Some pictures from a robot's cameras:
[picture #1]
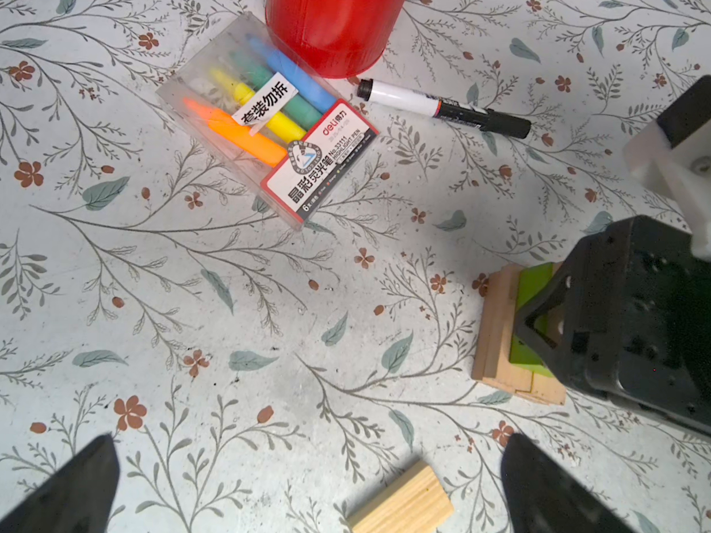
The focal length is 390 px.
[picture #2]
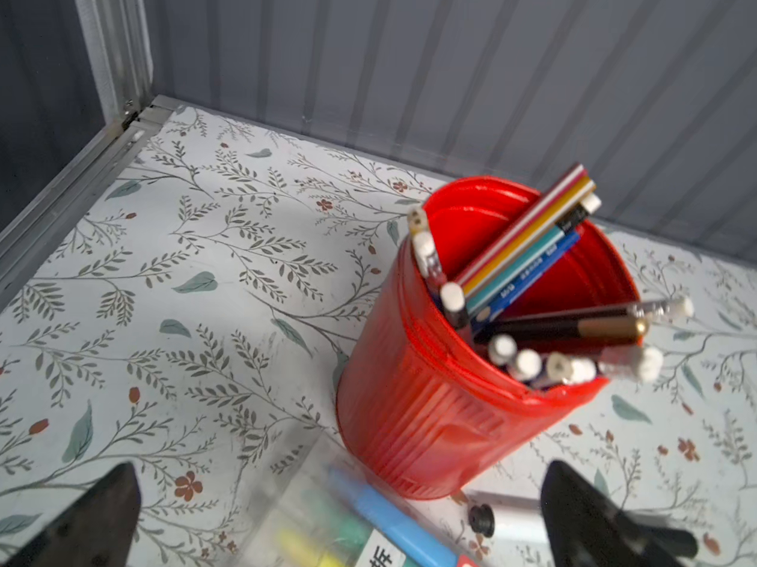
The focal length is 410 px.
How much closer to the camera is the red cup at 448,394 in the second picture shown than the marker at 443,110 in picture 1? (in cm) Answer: 14.8 centimetres.
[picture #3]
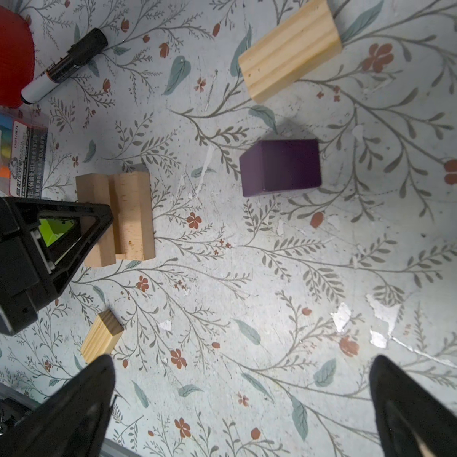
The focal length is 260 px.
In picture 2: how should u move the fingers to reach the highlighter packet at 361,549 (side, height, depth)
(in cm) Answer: Right 1.3 centimetres, down 13.7 centimetres, forward 6.4 centimetres.
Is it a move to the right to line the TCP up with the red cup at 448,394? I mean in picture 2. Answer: Yes.
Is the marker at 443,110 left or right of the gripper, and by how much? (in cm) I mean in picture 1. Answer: Right 11.2 centimetres.
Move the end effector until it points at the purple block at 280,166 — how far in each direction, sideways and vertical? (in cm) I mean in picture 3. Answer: Right 2.5 centimetres, up 4.6 centimetres.
